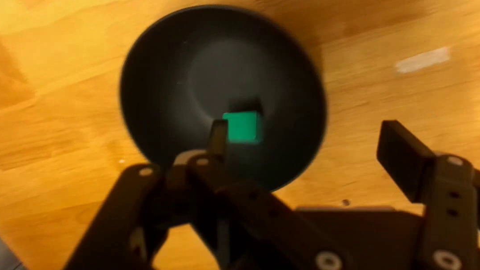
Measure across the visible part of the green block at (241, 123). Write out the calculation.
Physical span ≈ 3.2 cm
Opposite edges: (241, 111), (243, 143)
Apparent span = √((243 - 241)² + (143 - 111)²) = 32 px
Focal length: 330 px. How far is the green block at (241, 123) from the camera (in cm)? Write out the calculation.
Depth = focal length × physical span / apparent span = 330 × 3.2 / 32 = 33.0 cm
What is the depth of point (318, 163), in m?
0.341
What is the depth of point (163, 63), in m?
0.294
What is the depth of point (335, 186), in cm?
35.0
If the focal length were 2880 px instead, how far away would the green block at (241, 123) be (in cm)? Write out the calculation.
Depth = focal length × physical span / apparent span = 2880 × 3.2 / 32 = 288.0 cm
